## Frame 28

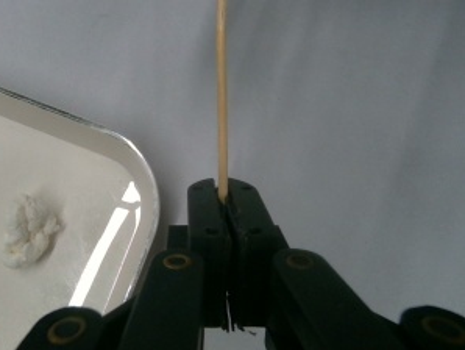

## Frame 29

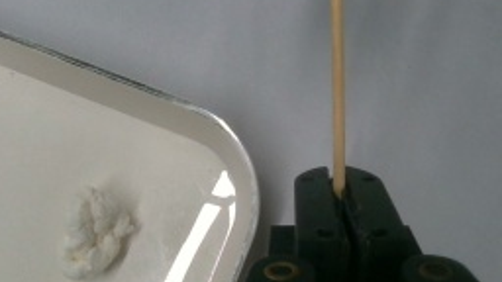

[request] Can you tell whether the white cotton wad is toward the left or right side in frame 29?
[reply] Left
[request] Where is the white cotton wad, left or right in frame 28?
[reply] Left
